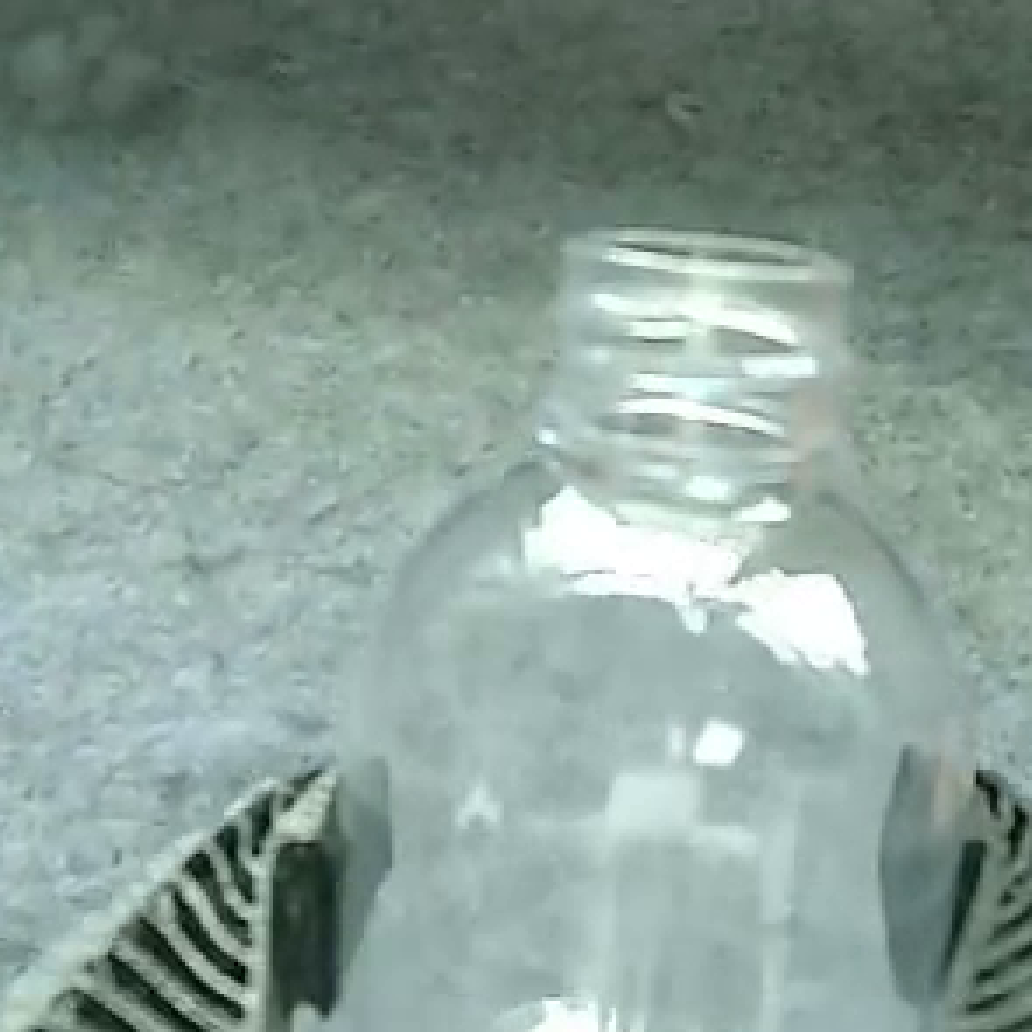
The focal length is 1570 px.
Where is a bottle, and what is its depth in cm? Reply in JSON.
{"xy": [655, 785], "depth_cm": 12.4}
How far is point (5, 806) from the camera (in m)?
0.262
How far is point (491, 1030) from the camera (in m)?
0.127
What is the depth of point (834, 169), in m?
0.366
